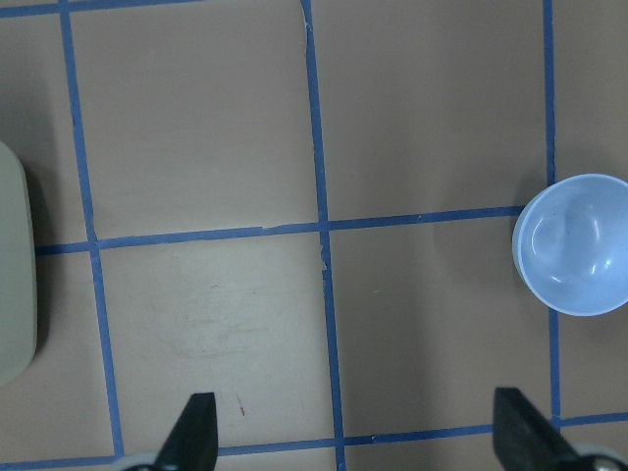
<question>From the wrist camera's point of view, how high or low is the blue bowl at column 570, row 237 relative to the gripper's aim, in cm?</question>
<answer>2.0 up</answer>
<question>Lateral offset direction of the blue bowl relative to the TCP: left or right?</question>
<answer>right</answer>
<question>Along the approach axis only, how far from the fingertips to the blue bowl, in cm?</question>
<answer>32.6</answer>
